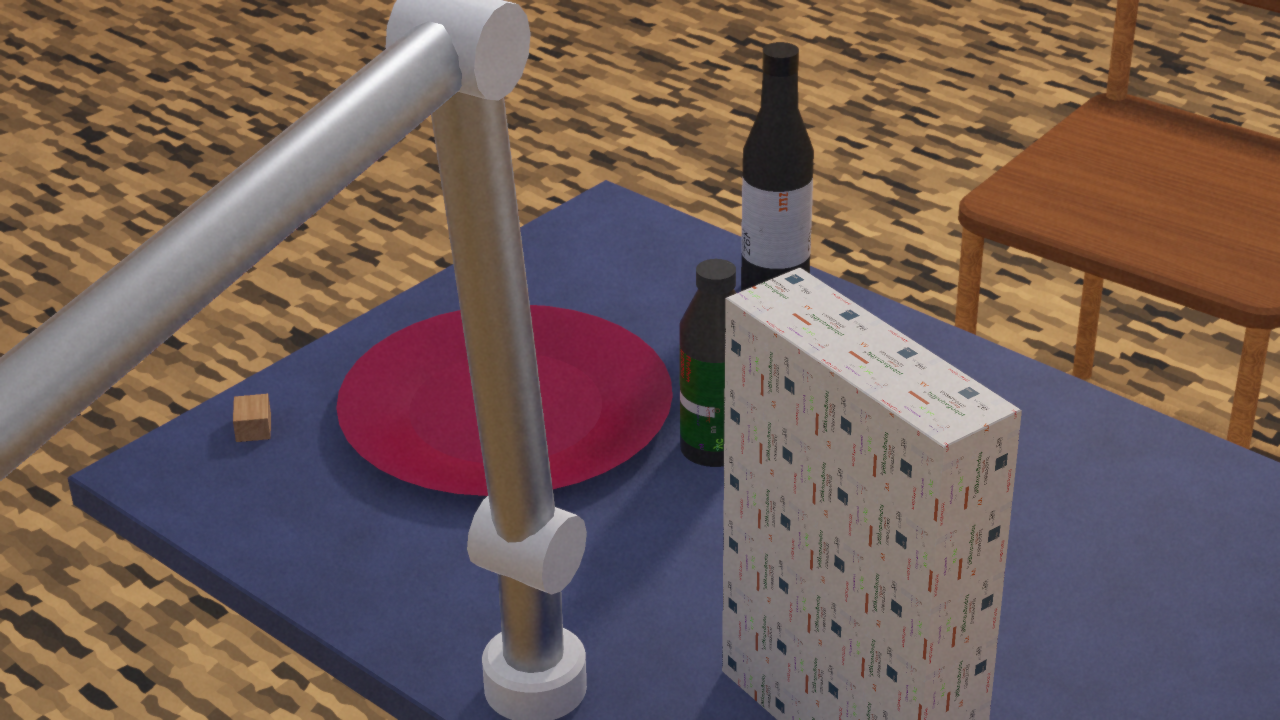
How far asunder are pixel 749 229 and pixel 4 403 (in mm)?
982

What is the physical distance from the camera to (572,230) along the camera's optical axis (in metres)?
1.935

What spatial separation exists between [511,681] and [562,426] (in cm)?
33.3

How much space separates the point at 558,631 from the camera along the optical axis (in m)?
1.379

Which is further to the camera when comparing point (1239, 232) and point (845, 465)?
point (1239, 232)

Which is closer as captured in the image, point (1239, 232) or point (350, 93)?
point (350, 93)

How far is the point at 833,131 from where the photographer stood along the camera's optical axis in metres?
3.779

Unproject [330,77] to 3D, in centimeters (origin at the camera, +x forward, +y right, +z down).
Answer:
(399.4, -59.0, -53.8)

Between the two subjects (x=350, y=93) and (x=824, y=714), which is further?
(x=824, y=714)

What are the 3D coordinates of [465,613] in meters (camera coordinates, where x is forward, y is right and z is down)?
(1.488, -0.124, 0.180)

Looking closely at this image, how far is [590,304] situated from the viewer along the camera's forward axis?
5.998 feet

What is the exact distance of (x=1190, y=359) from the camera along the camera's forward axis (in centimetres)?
315.1

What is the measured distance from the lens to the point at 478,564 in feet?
4.426

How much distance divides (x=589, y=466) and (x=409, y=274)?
1.825 metres

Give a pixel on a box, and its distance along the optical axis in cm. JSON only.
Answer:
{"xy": [858, 513], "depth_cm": 122.7}

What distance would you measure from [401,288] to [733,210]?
590 millimetres

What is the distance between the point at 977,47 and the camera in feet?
13.322

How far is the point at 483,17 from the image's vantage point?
1087 millimetres
